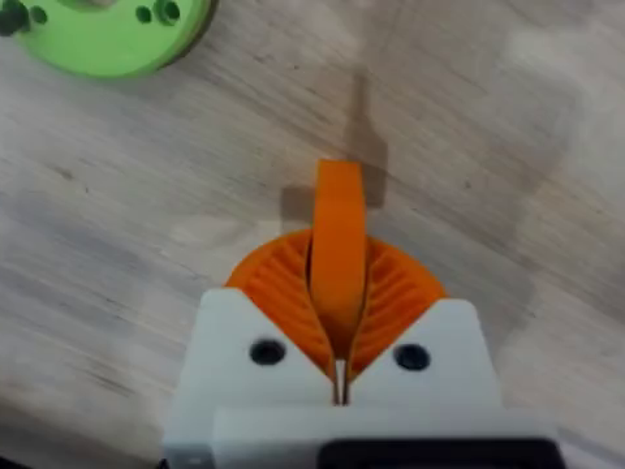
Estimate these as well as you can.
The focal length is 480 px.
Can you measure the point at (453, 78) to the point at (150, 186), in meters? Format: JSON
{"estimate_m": 0.149}
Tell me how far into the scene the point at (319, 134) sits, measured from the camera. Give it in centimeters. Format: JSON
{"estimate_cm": 21.6}
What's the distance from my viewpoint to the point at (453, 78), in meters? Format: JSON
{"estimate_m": 0.200}
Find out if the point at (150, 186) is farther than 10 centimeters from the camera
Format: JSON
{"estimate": true}
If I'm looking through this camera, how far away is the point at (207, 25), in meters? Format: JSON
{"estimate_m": 0.195}
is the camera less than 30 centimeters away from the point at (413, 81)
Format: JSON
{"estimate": true}
